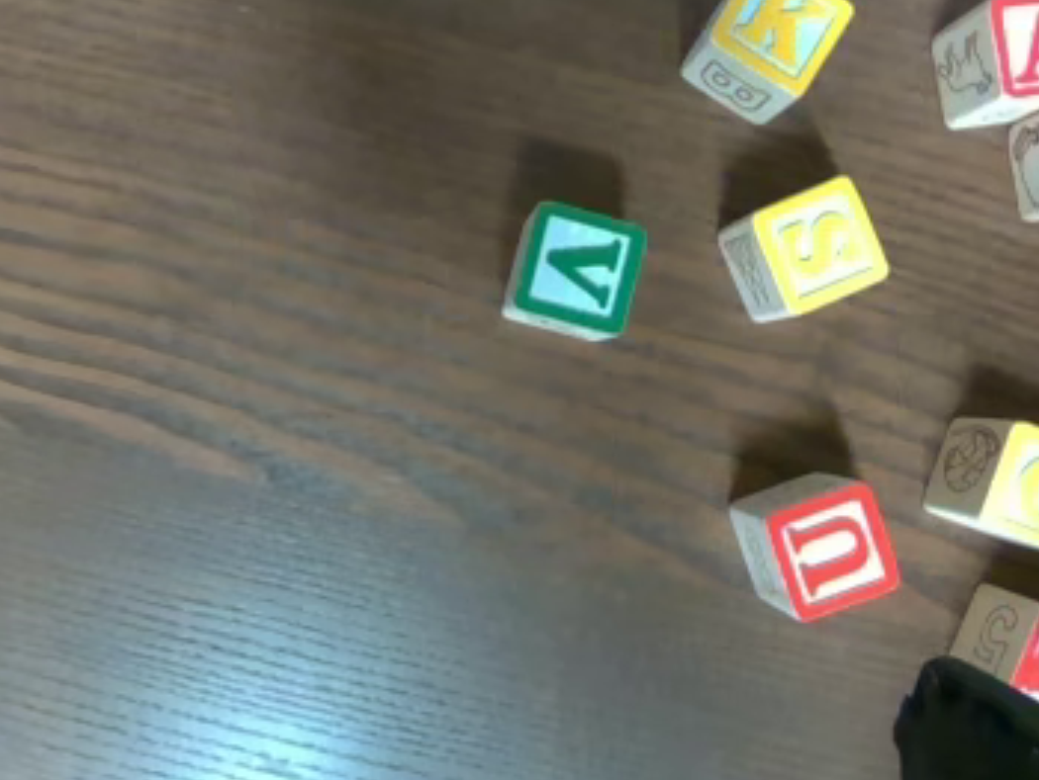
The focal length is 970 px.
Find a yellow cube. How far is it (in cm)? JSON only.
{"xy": [800, 250], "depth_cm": 25.8}
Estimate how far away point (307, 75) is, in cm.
28.7
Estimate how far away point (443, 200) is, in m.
0.287
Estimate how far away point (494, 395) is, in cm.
28.6
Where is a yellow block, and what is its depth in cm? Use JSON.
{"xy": [782, 22], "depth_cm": 25.9}
